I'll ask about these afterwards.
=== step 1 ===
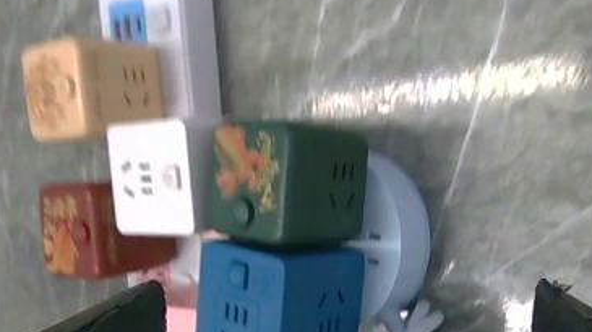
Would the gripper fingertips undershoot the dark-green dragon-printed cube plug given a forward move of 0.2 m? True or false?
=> false
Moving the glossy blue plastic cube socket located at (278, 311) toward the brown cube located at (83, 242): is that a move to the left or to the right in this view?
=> left
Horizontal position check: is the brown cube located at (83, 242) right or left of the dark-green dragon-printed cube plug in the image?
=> left
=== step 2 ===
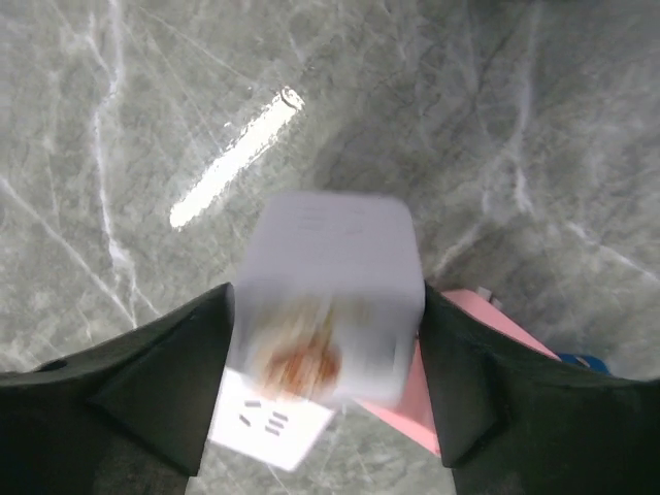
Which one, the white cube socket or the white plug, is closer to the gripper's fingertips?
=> the white cube socket
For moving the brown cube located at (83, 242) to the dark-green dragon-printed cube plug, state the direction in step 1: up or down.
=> up
